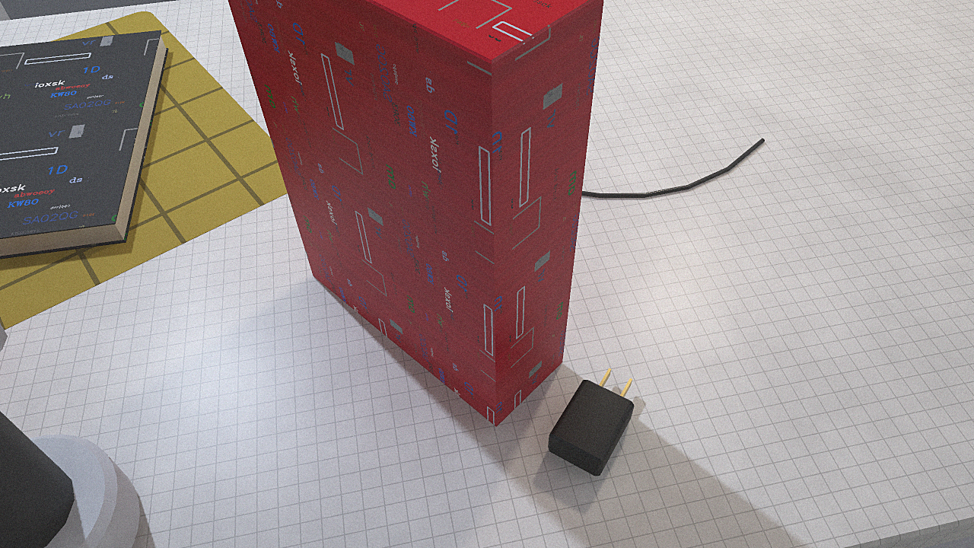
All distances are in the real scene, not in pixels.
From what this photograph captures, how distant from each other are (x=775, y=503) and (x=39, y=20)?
747 millimetres

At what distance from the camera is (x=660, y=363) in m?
0.411

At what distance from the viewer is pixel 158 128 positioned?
56.3 centimetres

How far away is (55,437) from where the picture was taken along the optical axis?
1.139 feet

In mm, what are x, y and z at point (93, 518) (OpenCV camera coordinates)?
(-177, 110, 319)

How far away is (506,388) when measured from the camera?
0.366 m

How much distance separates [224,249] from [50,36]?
35.7 centimetres

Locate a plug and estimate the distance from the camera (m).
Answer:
(591, 425), 0.364 m

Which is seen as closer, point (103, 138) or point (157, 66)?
point (103, 138)

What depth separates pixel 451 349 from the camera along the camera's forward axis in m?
0.366

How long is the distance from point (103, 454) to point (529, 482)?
8.27 inches

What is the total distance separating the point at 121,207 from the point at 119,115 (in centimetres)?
10.2

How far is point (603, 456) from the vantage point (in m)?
0.354

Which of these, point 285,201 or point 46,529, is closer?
point 46,529

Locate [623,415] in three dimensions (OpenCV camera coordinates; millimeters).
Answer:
(71, 74, 368)

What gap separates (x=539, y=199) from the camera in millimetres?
284

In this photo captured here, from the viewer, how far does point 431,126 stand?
0.849 feet
